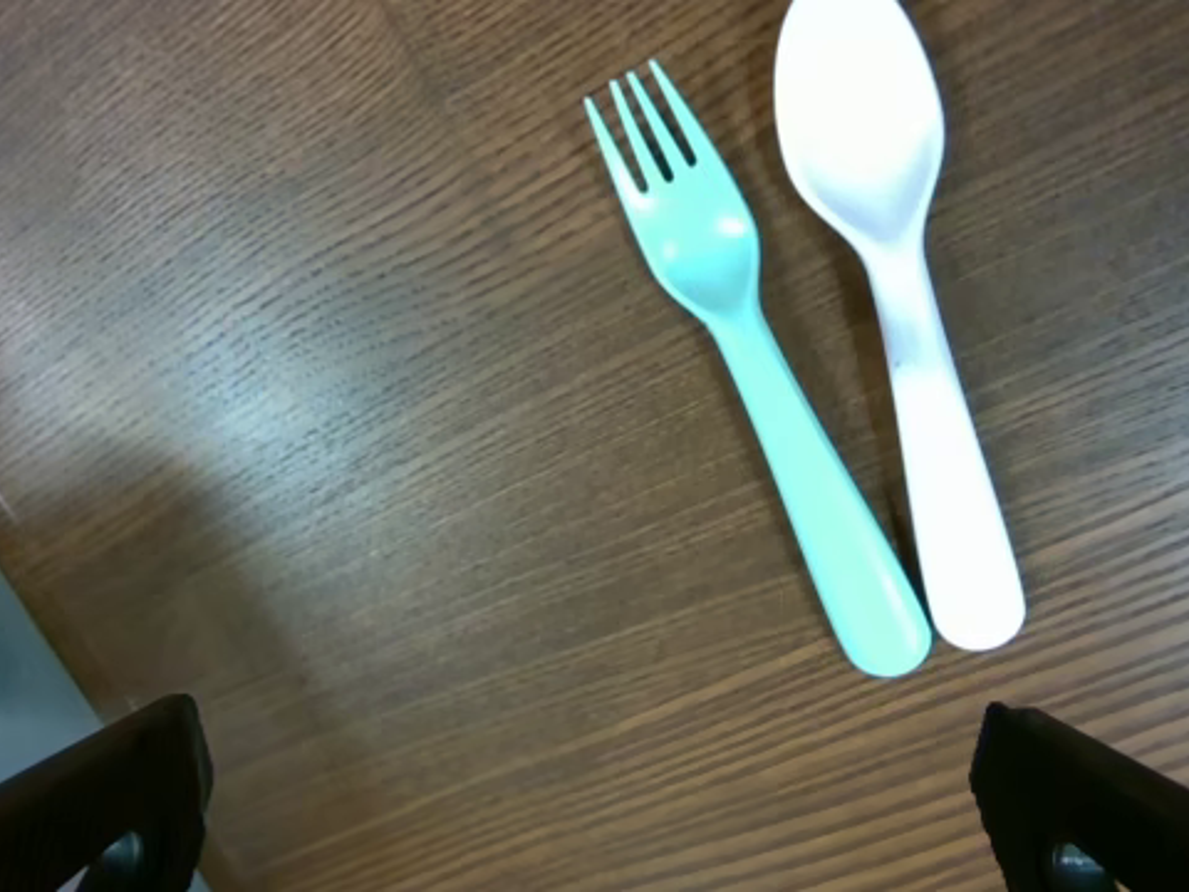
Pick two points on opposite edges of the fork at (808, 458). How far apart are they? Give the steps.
Physical size ~ 14.1 cm
Endpoints: (658, 157), (913, 667)
Size in the image = sqrt((913 - 658)**2 + (667 - 157)**2) = 570 px
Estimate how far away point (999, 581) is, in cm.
19.4
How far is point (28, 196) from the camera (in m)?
0.213
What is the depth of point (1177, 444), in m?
0.185
